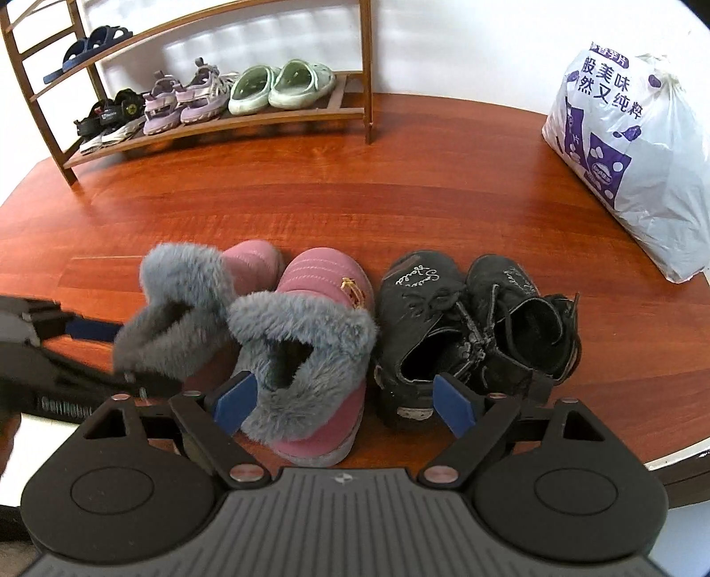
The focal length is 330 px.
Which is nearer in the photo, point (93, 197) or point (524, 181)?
point (524, 181)

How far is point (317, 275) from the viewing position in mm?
252

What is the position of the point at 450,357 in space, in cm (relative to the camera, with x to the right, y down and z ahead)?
(6.7, 3.8, 19.8)

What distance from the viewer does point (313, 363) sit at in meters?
0.18

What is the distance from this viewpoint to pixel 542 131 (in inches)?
19.47

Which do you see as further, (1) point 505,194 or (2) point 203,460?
(1) point 505,194

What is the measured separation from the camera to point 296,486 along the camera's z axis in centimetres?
5.3

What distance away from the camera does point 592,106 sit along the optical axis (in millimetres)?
269

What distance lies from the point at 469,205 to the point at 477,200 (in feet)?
0.06

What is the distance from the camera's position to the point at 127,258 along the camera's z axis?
36.6 centimetres

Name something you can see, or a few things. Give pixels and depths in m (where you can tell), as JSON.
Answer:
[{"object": "white plastic bag", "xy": [630, 147]}, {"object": "wooden shoe rack", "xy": [266, 120], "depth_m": 0.449}]

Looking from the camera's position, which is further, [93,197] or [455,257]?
[93,197]

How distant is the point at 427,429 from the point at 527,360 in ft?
0.30

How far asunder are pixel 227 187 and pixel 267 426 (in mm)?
371

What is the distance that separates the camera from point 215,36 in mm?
496

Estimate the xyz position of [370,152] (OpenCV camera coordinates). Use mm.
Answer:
(40, -215, 455)

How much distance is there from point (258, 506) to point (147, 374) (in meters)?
0.17

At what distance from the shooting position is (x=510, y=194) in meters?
0.39
